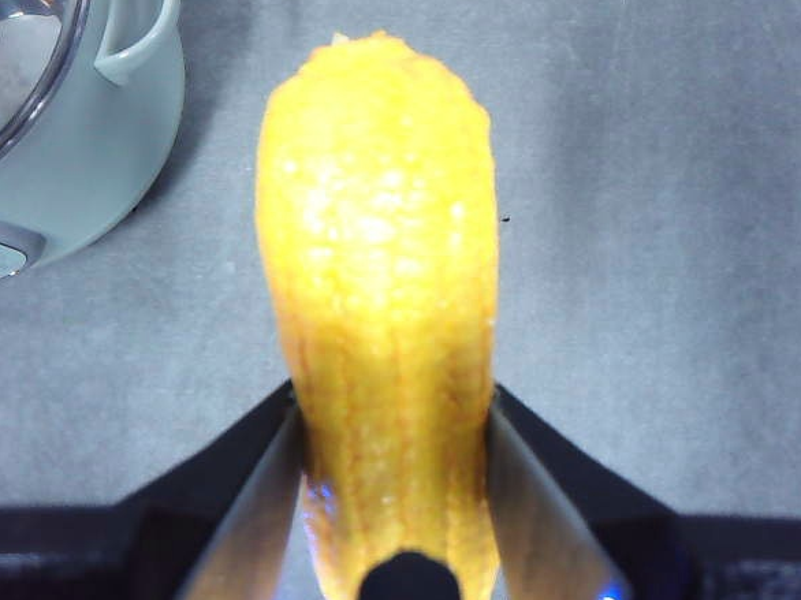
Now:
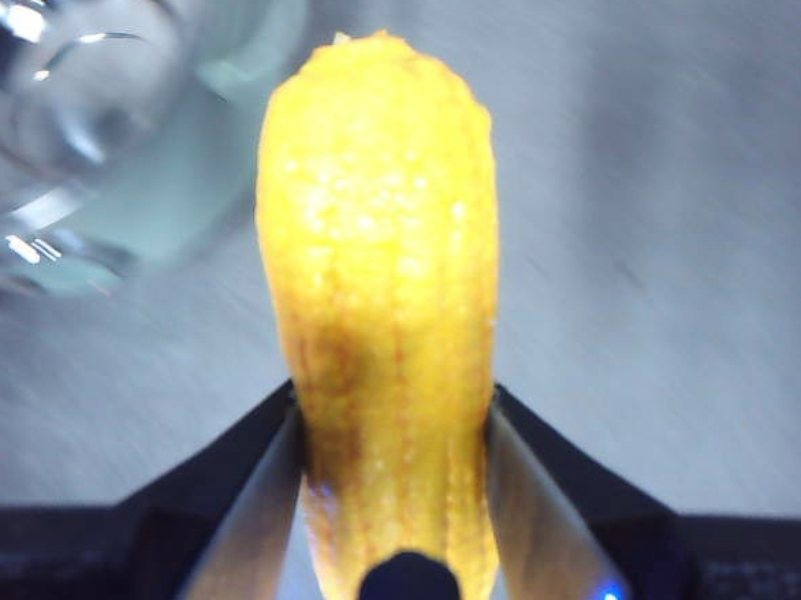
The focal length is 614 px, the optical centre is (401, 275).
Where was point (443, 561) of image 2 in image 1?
on the gripper
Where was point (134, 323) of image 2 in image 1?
[65, 319]
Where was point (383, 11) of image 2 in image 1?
[271, 12]
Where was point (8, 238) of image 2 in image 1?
out of view
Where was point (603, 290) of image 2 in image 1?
hidden
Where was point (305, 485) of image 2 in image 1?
on the gripper
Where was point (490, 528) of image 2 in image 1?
on the gripper
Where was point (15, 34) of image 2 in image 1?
out of view
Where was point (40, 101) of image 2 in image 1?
out of view
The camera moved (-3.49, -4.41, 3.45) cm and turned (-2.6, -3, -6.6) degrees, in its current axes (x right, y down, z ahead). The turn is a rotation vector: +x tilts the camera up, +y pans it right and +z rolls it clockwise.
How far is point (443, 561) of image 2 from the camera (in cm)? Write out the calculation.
Match in image 1: it moves with the camera, so can't triangulate
Depth ≈ 8.8 cm
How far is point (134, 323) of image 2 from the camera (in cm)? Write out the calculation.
Match in image 1: (65, 319)
Lens distortion: small
Without the rotation = (65, 319) rotated by (2.6, 3, 6.6) degrees = (105, 254)
Shift in y = 254 - 323 = -69 px
Pixels from centre = 254 - 275 = -21 px
Depth = (focal length * move down - pixels from centre * move ahead) / shift = (614 * (-4.41) - (-21) * 3.45) / (-69) = (-2707.74 - (-72.45)) / (-69) = -2635.29 / (-69) = 38.2 cm
